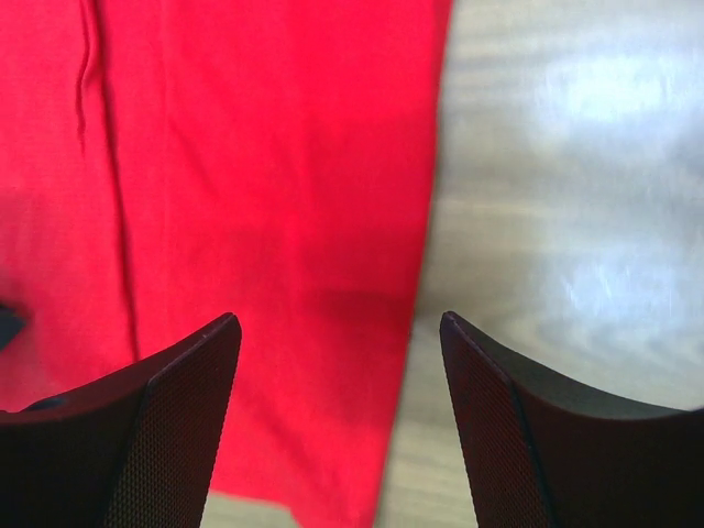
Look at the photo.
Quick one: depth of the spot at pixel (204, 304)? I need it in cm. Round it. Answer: Roughly 21 cm.
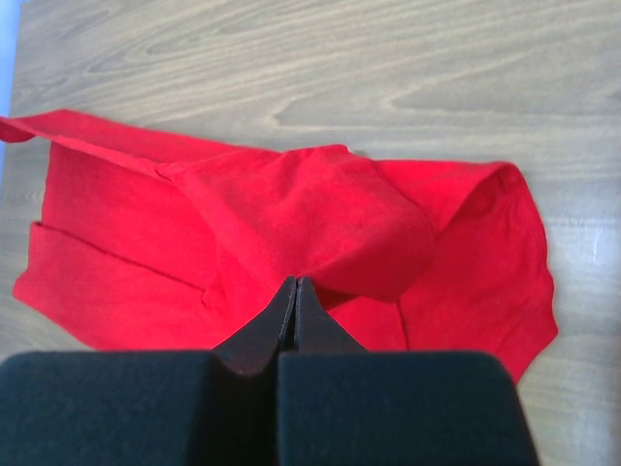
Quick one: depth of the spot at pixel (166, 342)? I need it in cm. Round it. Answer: Roughly 39 cm.
